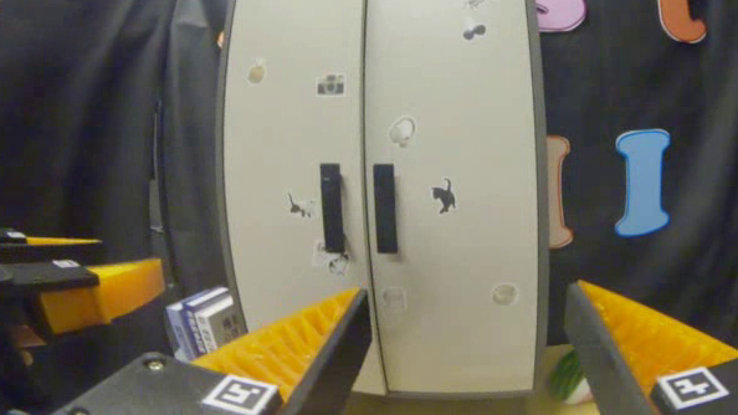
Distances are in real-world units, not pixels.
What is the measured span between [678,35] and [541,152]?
720 mm

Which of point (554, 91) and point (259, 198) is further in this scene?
point (554, 91)

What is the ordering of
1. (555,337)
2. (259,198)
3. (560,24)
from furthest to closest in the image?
(555,337)
(560,24)
(259,198)

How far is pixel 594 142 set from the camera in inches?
32.86

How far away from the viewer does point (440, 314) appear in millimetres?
604

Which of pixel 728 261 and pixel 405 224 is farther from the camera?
pixel 728 261

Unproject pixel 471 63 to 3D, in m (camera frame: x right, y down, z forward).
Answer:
(0.147, -0.237, 0.531)

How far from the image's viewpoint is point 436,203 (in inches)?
22.64

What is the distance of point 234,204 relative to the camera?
25.23 inches

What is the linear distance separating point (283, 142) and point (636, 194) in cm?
83.8

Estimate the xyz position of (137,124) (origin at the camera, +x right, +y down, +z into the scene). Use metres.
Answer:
(-0.606, -0.193, 0.881)

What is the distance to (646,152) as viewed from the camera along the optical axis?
0.810m

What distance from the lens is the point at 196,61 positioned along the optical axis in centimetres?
96.0

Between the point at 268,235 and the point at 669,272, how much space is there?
0.995 meters

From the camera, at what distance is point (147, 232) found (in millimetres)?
919

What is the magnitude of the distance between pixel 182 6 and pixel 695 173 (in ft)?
5.069

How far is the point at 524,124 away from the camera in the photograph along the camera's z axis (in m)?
0.529

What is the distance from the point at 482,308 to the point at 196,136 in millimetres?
825

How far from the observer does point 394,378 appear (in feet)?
2.131

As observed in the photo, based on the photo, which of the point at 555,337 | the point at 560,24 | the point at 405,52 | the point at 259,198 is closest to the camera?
the point at 405,52

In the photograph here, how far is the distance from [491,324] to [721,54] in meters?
1.025

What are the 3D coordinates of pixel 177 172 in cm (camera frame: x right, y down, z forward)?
(-51.9, -7.8, 98.1)

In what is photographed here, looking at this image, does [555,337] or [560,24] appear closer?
[560,24]
